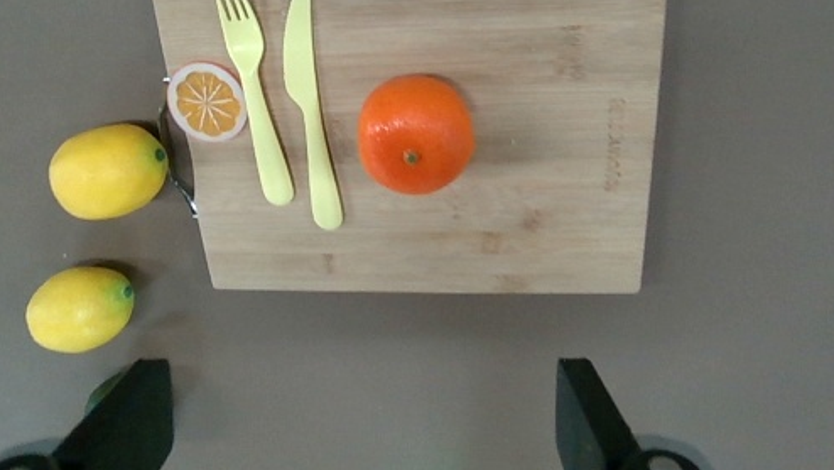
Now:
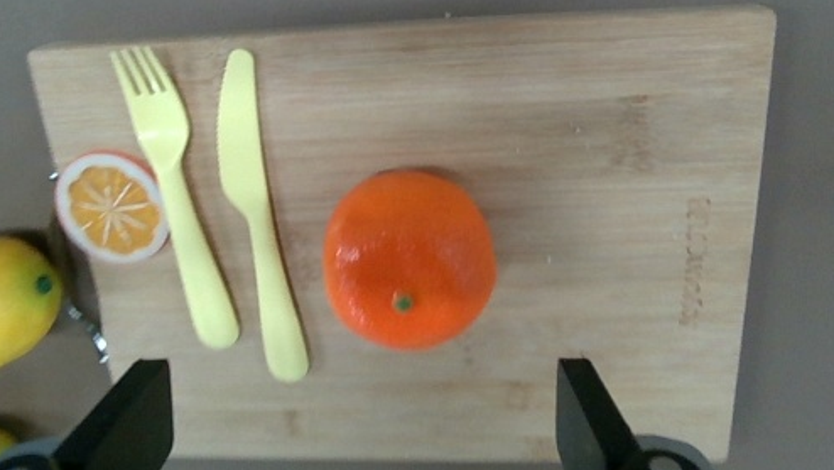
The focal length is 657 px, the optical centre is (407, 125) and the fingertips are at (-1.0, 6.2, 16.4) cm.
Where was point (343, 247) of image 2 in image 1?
[371, 121]
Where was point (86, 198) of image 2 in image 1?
[189, 95]
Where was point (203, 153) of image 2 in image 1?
[273, 63]
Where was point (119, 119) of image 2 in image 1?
[214, 38]
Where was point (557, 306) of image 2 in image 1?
[519, 177]
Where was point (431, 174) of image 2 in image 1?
[431, 78]
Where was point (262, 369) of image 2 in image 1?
[309, 222]
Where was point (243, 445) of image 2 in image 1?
[293, 280]
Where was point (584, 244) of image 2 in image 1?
[537, 131]
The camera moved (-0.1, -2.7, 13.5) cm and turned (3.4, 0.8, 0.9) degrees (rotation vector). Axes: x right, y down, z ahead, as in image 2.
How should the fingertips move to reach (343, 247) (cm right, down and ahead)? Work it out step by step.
Match in image 1: (371, 121)
Lens distortion: small
Corrected for the turn = (371, 121) rotated by (-3.4, -0.8, -0.9) degrees = (362, 161)
Shift in y = 161 - 247 = -86 px
Pixels from centre = 161 - 125 = 36 px
Depth = (focal length * move down - pixels from centre * move ahead) / shift = (657 * (-2.7) - 36 * 13.5) / (-86) = (-1773.9 - 486) / (-86) = -2259.9 / (-86) = 26.3 cm
Right of the camera = (x - centre x) * depth / focal length = (343 - 407) * 26.3 / 657 = -2.6 cm
Down from the camera = (y - centre y) * depth / focal length = (247 - 125) * 26.3 / 657 = 4.9 cm
From the fingertips = (right, down, depth) - fingertips = (-2.6, 4.9, 26.3) - (-1.0, 6.2, 16.4) = (-1.6, -1.3, 9.9) cm
Between the fingers? no
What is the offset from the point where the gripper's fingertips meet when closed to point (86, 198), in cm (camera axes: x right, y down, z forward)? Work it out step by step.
Match in image 1: (189, 95)
Lens distortion: small
Corrected for the turn = (189, 95) rotated by (-3.4, -0.8, -0.9) degrees = (179, 137)
Shift in x = 179 - 86 = 93 px
Pixels from centre = 179 - 407 = -228 px
Depth = (focal length * move right - pixels from centre * move ahead) / shift = (657 * (-0.1) - (-228) * 13.5) / 93 = (-65.7 - (-3078)) / 93 = 3012.3 / 93 = 32.4 cm
Right of the camera ~ -16.0 cm
Down from the camera ~ 3.6 cm
From the fingertips = (right, down, depth) - fingertips = (-16.0, 3.6, 32.4) - (-1.0, 6.2, 16.4) = (-15.0, -2.6, 16.0) cm
Between the fingers? no
